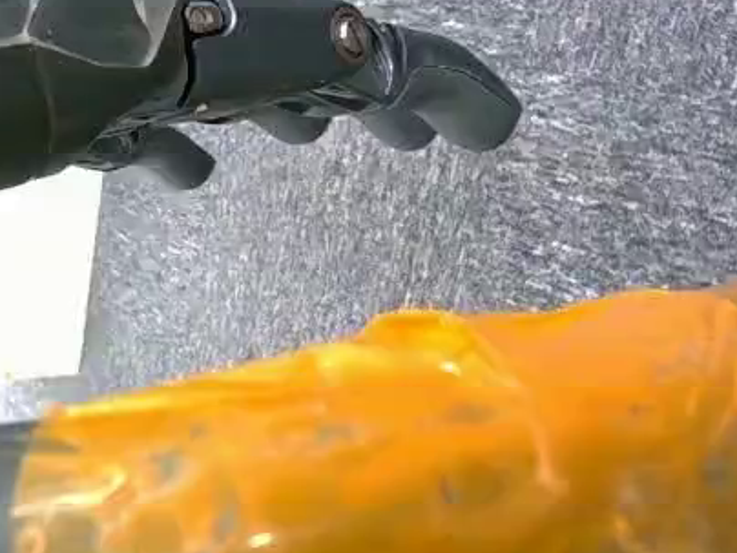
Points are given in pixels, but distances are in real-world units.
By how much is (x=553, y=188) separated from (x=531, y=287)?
74 mm

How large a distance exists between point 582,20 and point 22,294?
0.77m

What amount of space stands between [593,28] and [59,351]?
32.48 inches

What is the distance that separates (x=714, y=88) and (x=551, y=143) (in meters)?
0.11

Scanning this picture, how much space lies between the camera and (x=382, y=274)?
702mm

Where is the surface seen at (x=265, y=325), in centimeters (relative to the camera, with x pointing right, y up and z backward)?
(-11.0, -5.3, -81.7)

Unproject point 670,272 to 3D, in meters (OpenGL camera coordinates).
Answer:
(0.195, 0.001, -0.527)

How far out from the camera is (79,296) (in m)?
1.06

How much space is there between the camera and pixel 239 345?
2.784 ft

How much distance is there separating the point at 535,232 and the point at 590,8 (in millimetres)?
156

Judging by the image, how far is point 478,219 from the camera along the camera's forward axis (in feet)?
2.06

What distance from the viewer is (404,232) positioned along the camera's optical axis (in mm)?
681

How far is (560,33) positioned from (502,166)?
0.10 meters

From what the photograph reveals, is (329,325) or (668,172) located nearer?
(668,172)

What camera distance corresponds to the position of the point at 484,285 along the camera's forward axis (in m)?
0.63

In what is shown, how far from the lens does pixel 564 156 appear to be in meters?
0.57

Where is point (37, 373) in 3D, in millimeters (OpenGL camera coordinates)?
(-462, -134, -1048)

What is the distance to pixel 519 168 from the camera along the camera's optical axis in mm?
599

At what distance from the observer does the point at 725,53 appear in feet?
1.63
